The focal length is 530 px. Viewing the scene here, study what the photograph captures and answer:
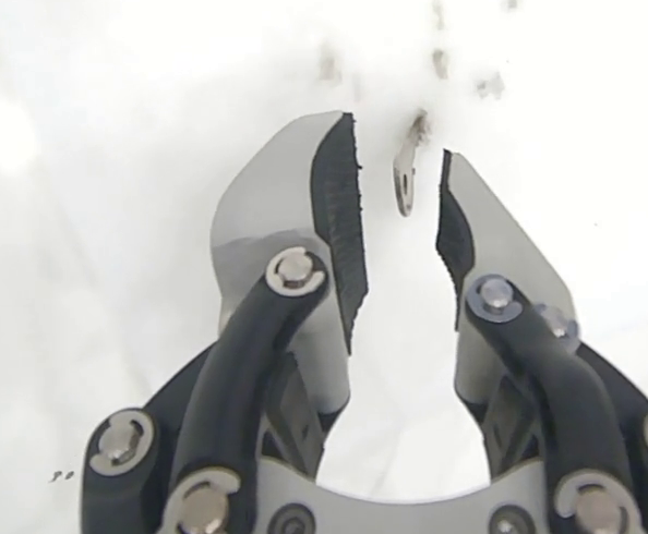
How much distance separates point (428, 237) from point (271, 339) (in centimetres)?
9.3

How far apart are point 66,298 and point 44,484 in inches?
2.56

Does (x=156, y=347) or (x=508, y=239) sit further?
(x=156, y=347)

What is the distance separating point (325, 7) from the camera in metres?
0.12

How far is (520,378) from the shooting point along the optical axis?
0.08 meters

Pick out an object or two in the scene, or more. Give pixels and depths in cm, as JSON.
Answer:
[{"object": "key", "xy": [408, 182], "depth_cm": 15.1}]

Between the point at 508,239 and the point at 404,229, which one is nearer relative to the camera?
the point at 508,239

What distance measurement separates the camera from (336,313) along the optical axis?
9.2 cm

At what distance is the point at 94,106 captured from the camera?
12.6 centimetres

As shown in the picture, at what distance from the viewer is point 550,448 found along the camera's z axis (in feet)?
0.22

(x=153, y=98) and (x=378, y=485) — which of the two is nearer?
(x=153, y=98)

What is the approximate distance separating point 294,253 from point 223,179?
55mm

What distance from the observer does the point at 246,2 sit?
120mm

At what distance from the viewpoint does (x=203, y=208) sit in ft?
0.47

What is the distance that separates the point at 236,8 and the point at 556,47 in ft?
0.31

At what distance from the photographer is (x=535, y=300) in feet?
0.29

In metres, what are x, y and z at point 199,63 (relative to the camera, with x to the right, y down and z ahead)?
(-0.031, -0.049, 0.125)

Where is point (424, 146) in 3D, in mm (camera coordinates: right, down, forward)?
(29, -35, 149)
